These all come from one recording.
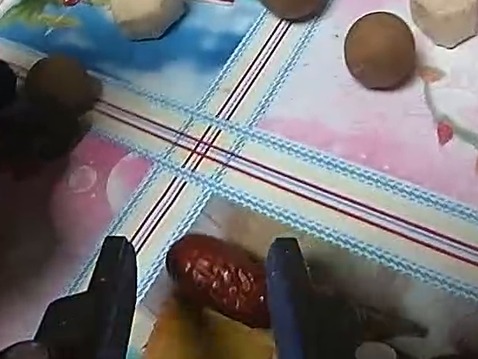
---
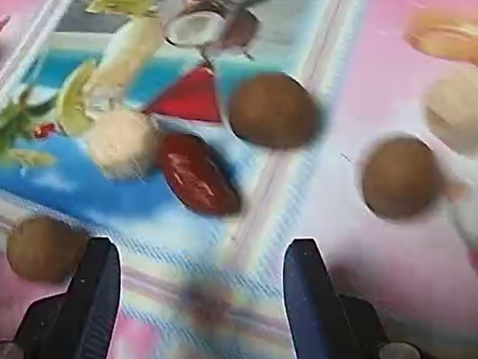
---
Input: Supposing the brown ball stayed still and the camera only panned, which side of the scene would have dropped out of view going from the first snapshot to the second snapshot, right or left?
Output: Left
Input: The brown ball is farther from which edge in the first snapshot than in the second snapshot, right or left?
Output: Left
